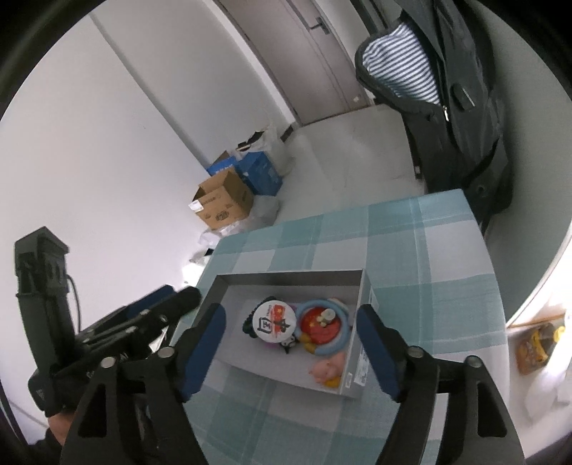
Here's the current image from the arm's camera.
[request] The spot at column 225, row 84 vs the spot at column 300, row 106, which is nearer the lens?
a) the spot at column 225, row 84
b) the spot at column 300, row 106
[reply] a
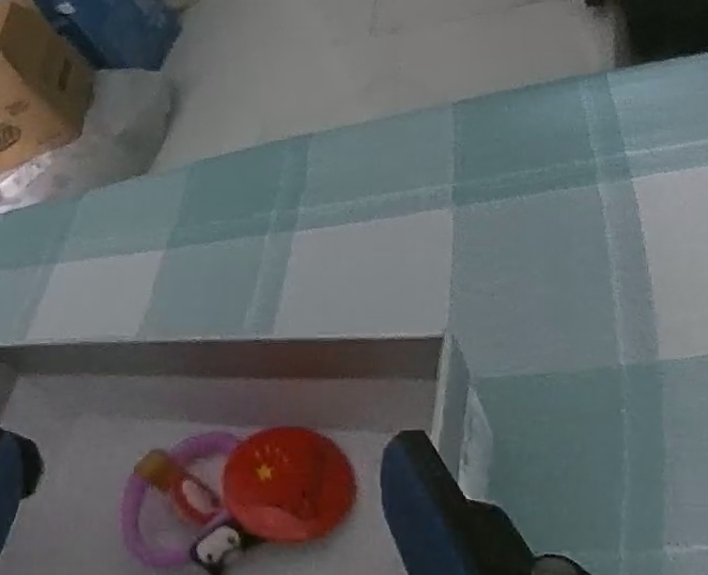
[request] The spot at column 374, row 82 vs the spot at column 599, row 125, which is nearer the lens?
a) the spot at column 374, row 82
b) the spot at column 599, row 125
[reply] b
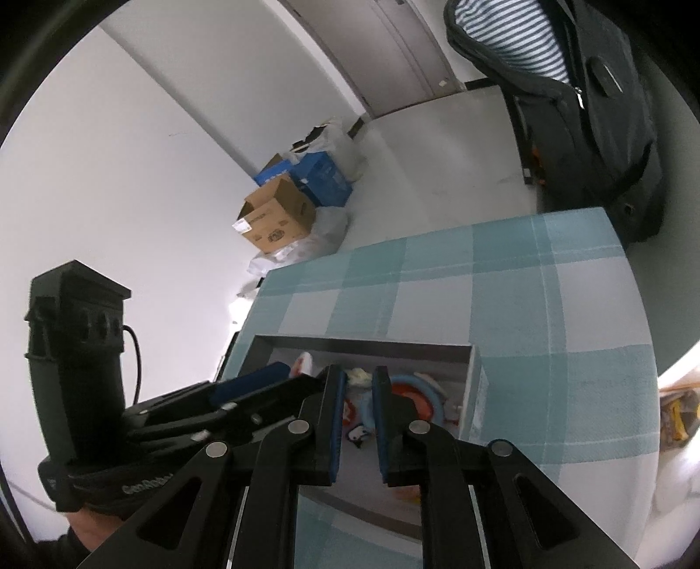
[request] The spot at column 173, row 107 vs the spot at column 438, row 265, which is nearer the lens?
a) the spot at column 438, row 265
b) the spot at column 173, row 107
[reply] a
